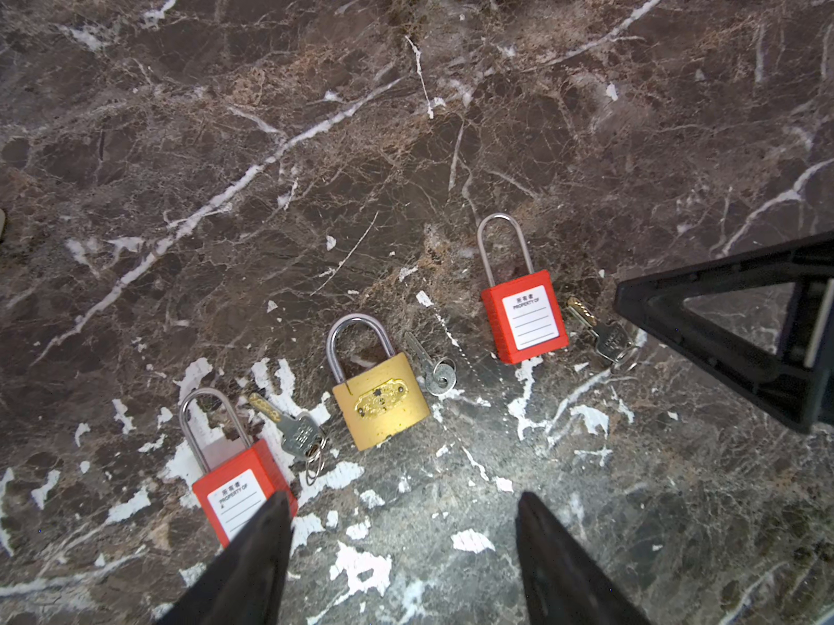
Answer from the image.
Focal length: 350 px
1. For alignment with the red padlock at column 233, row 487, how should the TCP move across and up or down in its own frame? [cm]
9.0cm left, 7.9cm down
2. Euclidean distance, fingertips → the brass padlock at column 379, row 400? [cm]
11.0cm
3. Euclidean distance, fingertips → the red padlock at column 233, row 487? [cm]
14.0cm
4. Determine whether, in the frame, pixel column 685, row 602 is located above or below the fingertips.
below
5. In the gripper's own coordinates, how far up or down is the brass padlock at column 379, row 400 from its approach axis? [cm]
4.6cm down
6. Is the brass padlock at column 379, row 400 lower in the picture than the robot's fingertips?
no
